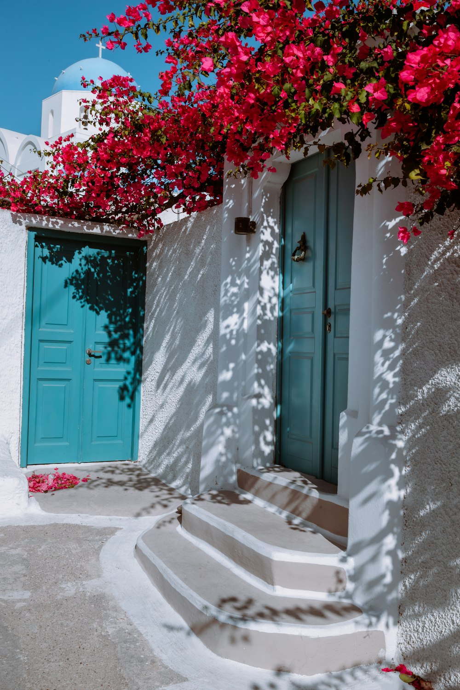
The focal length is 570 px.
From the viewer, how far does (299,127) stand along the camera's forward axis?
3168mm

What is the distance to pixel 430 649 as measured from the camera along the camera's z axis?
249 cm

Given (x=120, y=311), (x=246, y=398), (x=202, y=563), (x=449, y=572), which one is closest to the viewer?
(x=449, y=572)

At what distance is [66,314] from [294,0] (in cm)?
441

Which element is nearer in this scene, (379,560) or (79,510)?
(379,560)

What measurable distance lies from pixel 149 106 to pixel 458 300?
3972 mm

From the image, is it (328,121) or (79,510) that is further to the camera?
(79,510)

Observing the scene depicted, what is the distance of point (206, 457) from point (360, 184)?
237 centimetres

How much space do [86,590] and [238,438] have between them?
1.53 m

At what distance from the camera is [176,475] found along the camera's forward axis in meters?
5.52

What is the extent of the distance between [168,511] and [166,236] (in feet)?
9.56

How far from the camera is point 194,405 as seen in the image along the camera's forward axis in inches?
203

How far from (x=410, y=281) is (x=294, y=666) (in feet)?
5.99

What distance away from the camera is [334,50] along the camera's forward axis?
247 centimetres

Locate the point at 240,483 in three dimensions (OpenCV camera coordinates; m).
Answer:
(0.08, 1.01, 4.20)

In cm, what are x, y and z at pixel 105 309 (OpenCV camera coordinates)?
(-141, -40, 645)

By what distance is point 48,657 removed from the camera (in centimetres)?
260

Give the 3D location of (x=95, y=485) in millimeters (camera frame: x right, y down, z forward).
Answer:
(-1280, 1333, 5457)

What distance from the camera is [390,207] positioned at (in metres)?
2.84

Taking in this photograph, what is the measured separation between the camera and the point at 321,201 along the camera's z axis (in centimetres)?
389

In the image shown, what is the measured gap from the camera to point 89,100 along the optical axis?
19.1 feet

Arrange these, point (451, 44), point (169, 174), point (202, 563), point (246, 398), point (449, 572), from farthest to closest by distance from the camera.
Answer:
1. point (169, 174)
2. point (246, 398)
3. point (202, 563)
4. point (449, 572)
5. point (451, 44)

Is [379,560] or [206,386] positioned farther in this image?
[206,386]
